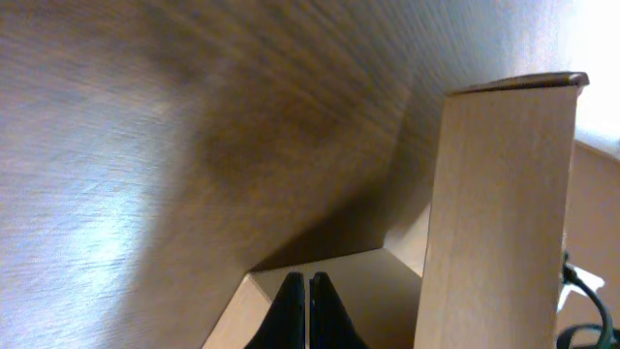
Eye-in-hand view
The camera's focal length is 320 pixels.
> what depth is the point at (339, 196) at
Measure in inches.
7.4 inches
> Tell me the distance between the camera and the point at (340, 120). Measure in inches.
5.8 inches
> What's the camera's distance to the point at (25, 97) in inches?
2.6 inches
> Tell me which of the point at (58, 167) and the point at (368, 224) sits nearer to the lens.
the point at (58, 167)
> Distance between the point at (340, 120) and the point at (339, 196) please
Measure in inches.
2.2 inches
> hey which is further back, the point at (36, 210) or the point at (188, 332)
the point at (188, 332)
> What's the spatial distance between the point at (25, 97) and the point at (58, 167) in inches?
0.7 inches
